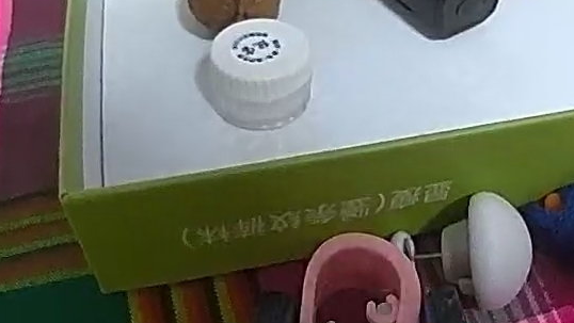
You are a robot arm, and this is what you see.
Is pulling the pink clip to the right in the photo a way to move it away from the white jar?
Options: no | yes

yes

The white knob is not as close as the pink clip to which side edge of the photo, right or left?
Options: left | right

left

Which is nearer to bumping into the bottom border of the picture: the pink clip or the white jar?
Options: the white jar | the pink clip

the pink clip

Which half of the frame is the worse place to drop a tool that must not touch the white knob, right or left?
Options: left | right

right

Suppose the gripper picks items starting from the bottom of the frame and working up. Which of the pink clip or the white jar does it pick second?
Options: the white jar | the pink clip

the white jar

